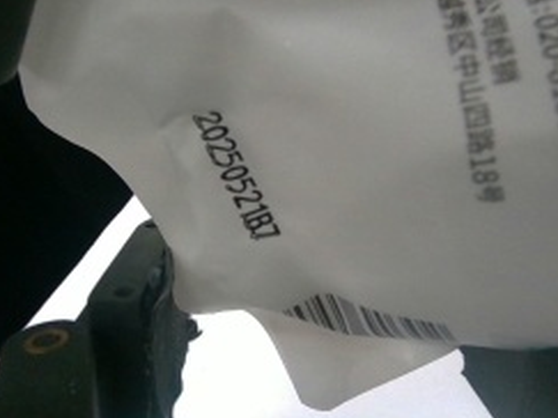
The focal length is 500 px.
What's the depth of point (292, 187) in this frame? Round it. 6 cm.
camera to point (412, 396) distance pls
Round it. 20 cm.
depth from camera for point (132, 336)
Round it. 7 cm.
How far away does point (341, 56) sit from the point where this was shot? Round it. 5 cm.
How far off is point (545, 403) from whoever took this picture? Round it. 7 cm.
I'd like the distance from the camera to point (517, 249). Round it. 5 cm.
Tell me how far into the scene point (373, 180) sits, measured from the camera. Round it. 6 cm.
